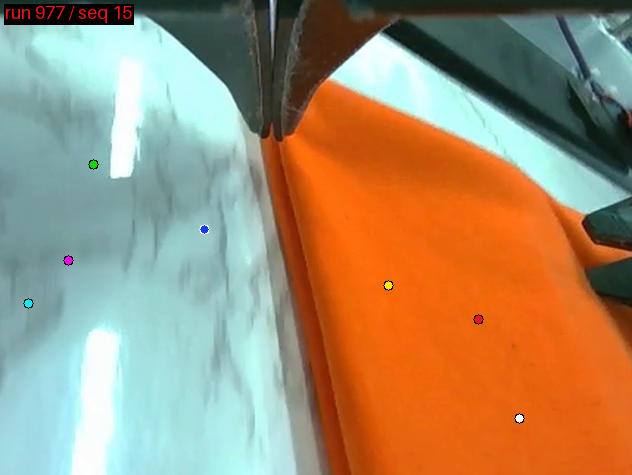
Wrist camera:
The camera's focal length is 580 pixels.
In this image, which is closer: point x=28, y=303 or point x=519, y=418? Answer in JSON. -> {"estimate": "point x=28, y=303"}
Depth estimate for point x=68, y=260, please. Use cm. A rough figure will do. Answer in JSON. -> {"estimate_cm": 11}
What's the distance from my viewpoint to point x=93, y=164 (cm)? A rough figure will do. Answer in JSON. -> {"estimate_cm": 13}
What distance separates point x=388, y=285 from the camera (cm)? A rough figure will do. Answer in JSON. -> {"estimate_cm": 15}
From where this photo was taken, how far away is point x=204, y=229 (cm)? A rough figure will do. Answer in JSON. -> {"estimate_cm": 14}
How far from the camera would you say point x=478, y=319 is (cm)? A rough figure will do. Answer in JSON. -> {"estimate_cm": 17}
